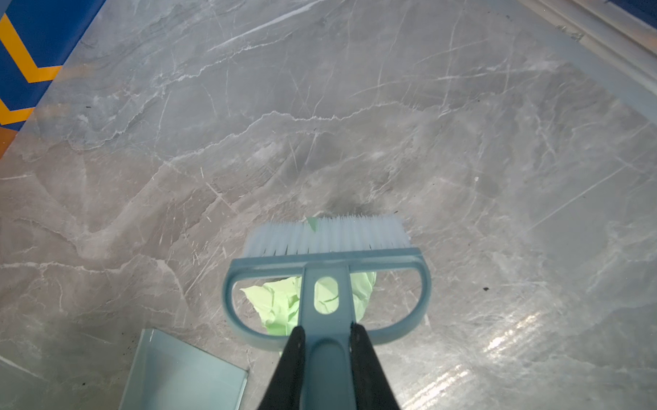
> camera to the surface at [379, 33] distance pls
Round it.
Somewhere near 8 in.
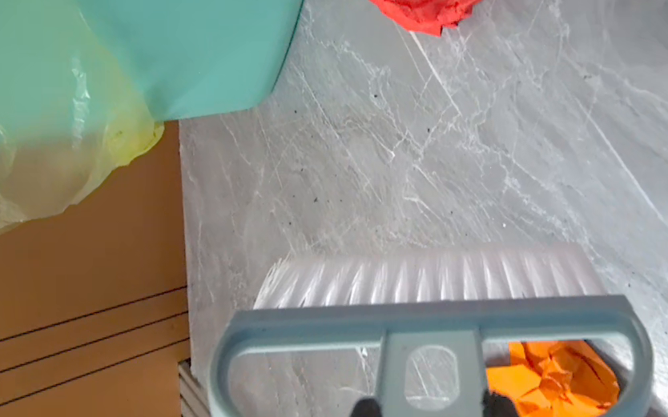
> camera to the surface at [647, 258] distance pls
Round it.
Somewhere near 9 in.
